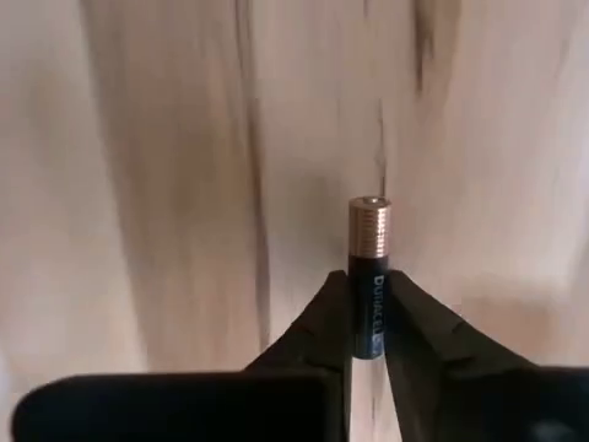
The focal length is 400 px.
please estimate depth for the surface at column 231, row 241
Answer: 12.0 cm.
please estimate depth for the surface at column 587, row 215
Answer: 10.2 cm.
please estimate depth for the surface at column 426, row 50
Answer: 9.3 cm.
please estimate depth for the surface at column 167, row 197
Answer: 11.7 cm.
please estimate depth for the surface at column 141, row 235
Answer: 12.3 cm.
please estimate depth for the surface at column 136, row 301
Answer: 13.4 cm.
